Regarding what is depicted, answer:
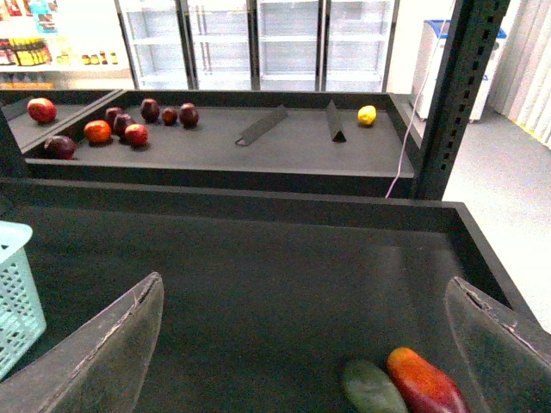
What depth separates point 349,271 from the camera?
0.687 meters

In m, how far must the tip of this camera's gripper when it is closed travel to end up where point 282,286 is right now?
0.567

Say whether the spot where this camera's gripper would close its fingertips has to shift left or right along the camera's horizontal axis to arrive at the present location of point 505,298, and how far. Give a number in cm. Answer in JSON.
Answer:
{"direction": "right", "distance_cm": 35.9}

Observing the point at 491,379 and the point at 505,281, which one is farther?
the point at 505,281

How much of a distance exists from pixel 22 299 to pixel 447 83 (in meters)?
0.821

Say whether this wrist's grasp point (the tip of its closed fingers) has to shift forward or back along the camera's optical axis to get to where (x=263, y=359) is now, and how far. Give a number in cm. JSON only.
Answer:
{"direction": "forward", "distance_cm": 42.2}

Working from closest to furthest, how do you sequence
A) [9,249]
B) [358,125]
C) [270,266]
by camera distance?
[9,249] < [270,266] < [358,125]

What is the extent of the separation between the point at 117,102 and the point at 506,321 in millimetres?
1614

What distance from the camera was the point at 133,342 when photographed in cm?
8.0

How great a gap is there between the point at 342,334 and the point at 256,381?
0.518 feet

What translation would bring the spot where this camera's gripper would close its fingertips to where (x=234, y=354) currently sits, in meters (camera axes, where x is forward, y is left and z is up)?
(0.430, 0.072, -0.202)

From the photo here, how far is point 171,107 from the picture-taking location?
153.2cm

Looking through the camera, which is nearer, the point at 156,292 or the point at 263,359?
the point at 156,292

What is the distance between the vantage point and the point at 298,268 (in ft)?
2.279

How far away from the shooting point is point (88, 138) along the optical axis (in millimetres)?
1166

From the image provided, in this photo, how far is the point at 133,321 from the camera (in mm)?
80

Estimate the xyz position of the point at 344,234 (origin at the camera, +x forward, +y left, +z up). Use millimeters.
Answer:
(783, -158, -55)

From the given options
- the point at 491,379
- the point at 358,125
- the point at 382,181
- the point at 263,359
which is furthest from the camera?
the point at 358,125

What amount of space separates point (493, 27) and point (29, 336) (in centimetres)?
92.4

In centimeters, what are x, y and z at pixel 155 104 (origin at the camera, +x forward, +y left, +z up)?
(135.4, 47.7, 42.1)

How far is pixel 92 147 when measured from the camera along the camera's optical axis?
1135 mm

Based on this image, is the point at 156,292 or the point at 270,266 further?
the point at 270,266

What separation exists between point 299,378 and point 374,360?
11.7 centimetres

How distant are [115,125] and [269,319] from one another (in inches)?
37.66

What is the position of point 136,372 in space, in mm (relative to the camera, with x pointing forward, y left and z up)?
(87, 35, -41)

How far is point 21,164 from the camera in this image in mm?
904

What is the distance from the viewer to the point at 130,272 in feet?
2.261
